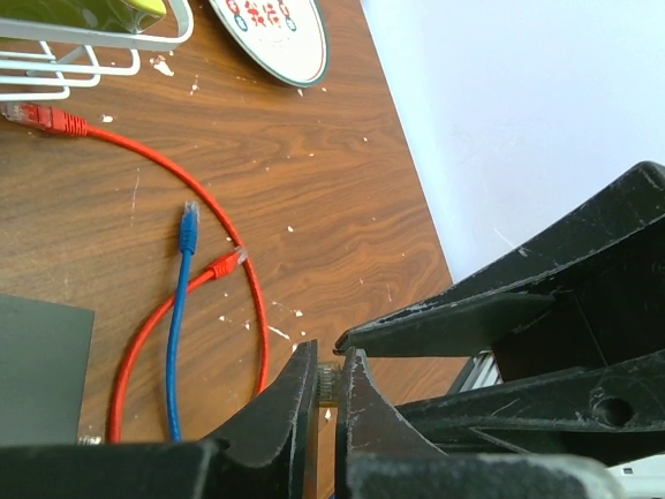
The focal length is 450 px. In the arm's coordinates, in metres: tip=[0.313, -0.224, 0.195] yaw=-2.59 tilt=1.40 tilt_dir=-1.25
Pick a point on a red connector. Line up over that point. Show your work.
Red connector: pixel (51, 120)
Spot straight below the gripper: (76, 409)
Gap right in the image ≈ -0.061 m
Gap up in the image ≈ 0.156 m
Image right, in the arm's axes = (cos(yaw), sin(yaw)) = (cos(-2.59), sin(-2.59)) = (-0.852, -0.524)
Image up, in the arm's axes = (-sin(yaw), cos(yaw)) = (0.524, -0.852)
Move = gap right × image right + gap up × image up = -0.061 × (-0.852, -0.524) + 0.156 × (0.524, -0.852) = (0.134, -0.101) m
Goal = tip + move = (0.313, -0.224) + (0.134, -0.101) = (0.447, -0.325) m
Distance to move = √(0.134² + (-0.101)²) = 0.168 m
Already lined up (within 0.02 m)? 0.168 ≥ 0.02, so no
